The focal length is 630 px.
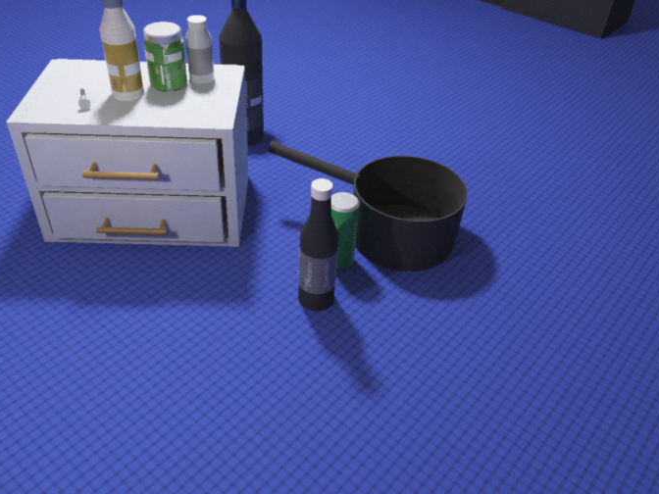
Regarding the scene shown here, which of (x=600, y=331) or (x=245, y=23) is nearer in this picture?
(x=600, y=331)

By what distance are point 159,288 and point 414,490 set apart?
1.714 feet

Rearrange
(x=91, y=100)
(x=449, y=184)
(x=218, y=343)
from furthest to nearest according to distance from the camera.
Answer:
(x=449, y=184) > (x=91, y=100) > (x=218, y=343)

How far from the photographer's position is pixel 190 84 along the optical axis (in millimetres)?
1089

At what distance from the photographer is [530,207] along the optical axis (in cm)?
127.8

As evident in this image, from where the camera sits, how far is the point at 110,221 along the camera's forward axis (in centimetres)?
108.2

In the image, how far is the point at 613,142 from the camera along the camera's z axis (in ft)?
4.889

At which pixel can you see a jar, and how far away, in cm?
(165,57), 101.9 cm

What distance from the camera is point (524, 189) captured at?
1.325 metres

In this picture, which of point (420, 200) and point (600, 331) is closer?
point (600, 331)

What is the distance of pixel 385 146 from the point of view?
4.682 feet

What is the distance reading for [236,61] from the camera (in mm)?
1268

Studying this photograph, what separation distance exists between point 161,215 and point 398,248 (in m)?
0.411

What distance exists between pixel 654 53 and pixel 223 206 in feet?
4.891

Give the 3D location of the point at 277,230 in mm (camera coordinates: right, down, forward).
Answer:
(-99, -30, 1181)

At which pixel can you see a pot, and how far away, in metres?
(399, 198), 1.246 metres

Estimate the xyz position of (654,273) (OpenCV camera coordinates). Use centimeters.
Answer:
(58.5, 4.9, 114.3)

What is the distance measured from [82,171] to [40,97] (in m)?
0.146

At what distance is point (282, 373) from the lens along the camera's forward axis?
0.930 meters
